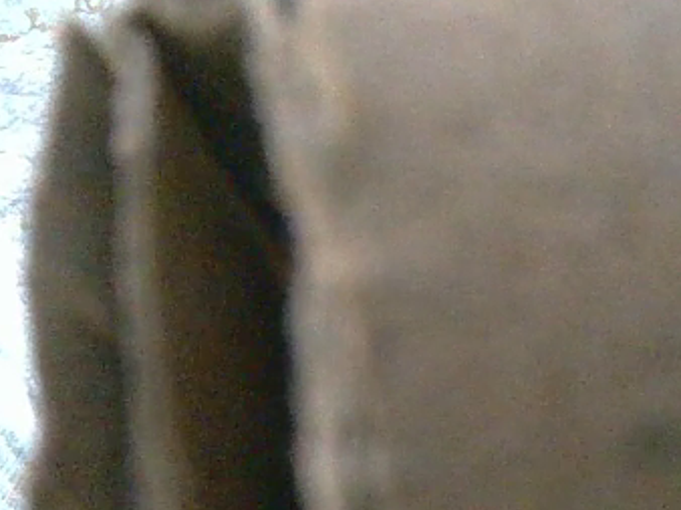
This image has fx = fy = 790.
Q: Of the surface at (7, 478) and the surface at (13, 109), which one is farther from the camera?
A: Looks like the surface at (13, 109).
Q: depth from camera for the surface at (5, 242)
Round it.
A: 9 inches, roughly.
Q: does the surface at (25, 5) exceed 20 inches in distance from the camera
(Y/N)
A: N
Q: In this picture, how far from the camera is the surface at (9, 271)? Round it.
A: Somewhere near 9 inches.
Q: Is distance camera to the surface at (7, 255) smaller than 17 inches? (Y/N)
A: Y
